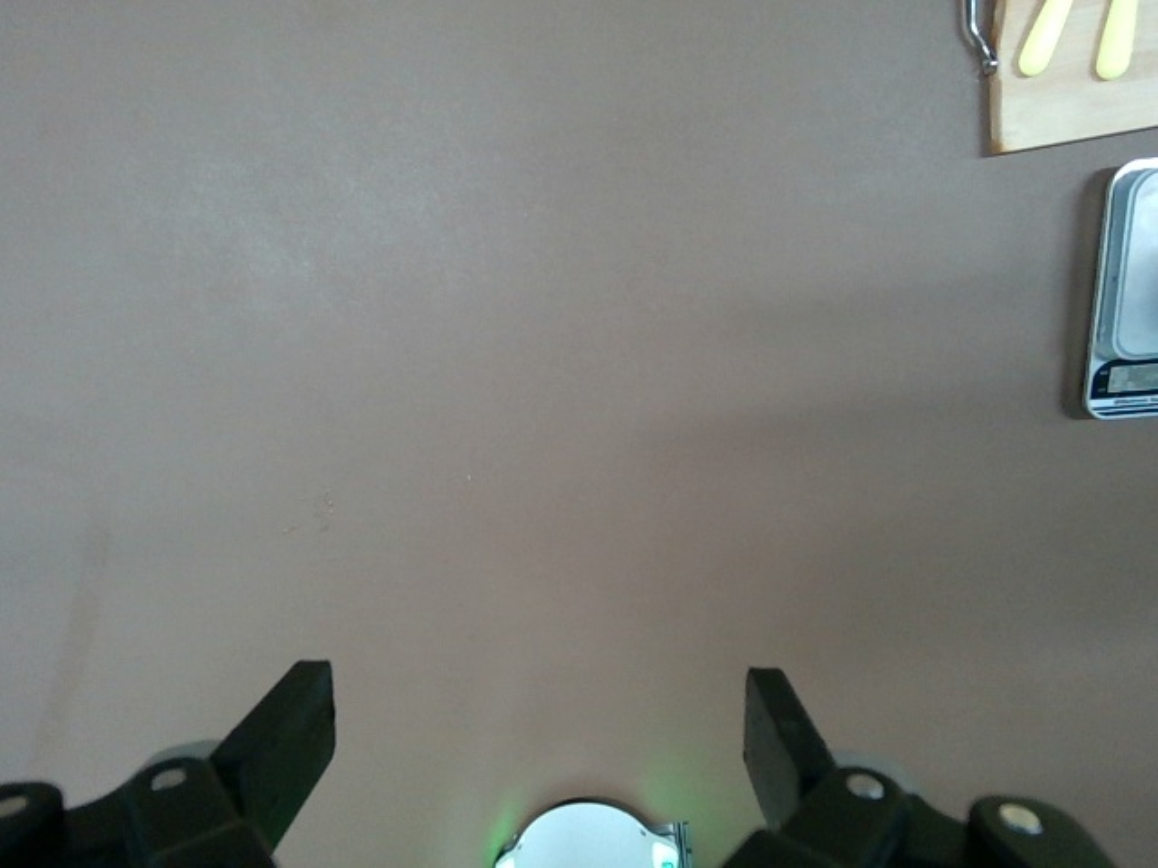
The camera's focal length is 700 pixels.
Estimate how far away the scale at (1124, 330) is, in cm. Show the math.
Actual span: about 19.6 cm
Edge pixels: (1120, 170), (1120, 416)
Span in pixels = 416 - 170 = 246 px
Depth = focal length * actual span / span in pixels = 700 * 19.6 / 246 = 55.8 cm
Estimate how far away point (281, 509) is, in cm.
62.9
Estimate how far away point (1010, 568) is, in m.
0.643
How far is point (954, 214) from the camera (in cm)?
56.0
